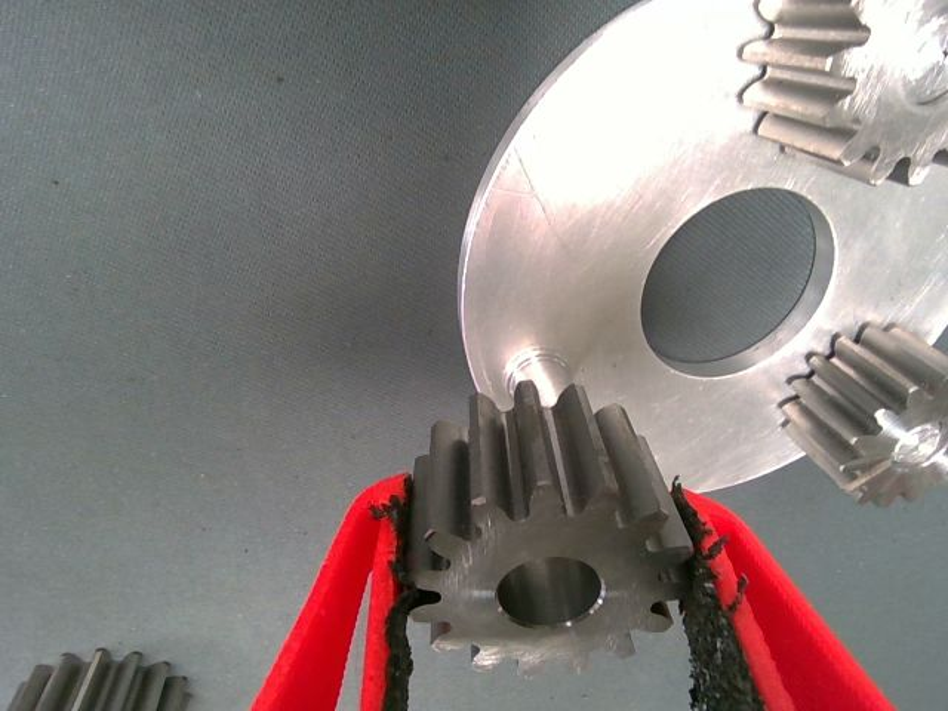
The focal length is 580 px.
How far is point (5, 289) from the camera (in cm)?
12.3
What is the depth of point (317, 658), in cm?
6.5
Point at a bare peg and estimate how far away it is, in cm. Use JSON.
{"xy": [536, 366], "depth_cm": 14.4}
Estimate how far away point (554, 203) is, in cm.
12.7
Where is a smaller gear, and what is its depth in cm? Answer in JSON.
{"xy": [542, 541], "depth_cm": 7.7}
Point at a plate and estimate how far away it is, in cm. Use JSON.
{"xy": [593, 221], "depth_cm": 13.0}
